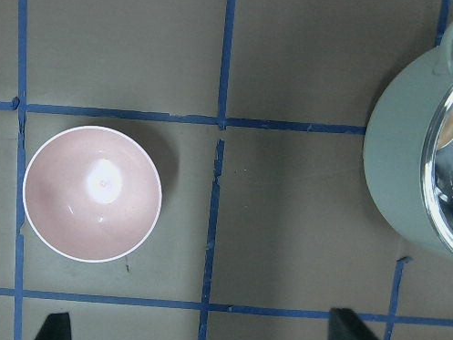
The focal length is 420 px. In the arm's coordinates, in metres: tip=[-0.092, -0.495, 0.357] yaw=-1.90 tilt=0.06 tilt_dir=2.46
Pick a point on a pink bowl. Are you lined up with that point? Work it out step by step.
Pink bowl: pixel (91, 182)
Where the gripper would land: (179, 170)
Offset right in the image ≈ -0.109 m
Offset up in the image ≈ -0.013 m
Image right, in the arm's axes = (cos(yaw), sin(yaw)) = (cos(-1.90), sin(-1.90)) = (-0.323, -0.946)
Image up, in the arm's axes = (-sin(yaw), cos(yaw)) = (0.946, -0.323)
Move = offset right · image right + offset up · image up = -0.109 · (-0.323, -0.946) + (-0.013) · (0.946, -0.323) = (0.023, 0.107) m
Target = tip + move = (-0.092, -0.495) + (0.023, 0.107) = (-0.069, -0.388) m
Length of the move = √(0.023² + 0.107²) = 0.109 m
Lined up (within 0.02 m)? 0.109 ≥ 0.02, so no
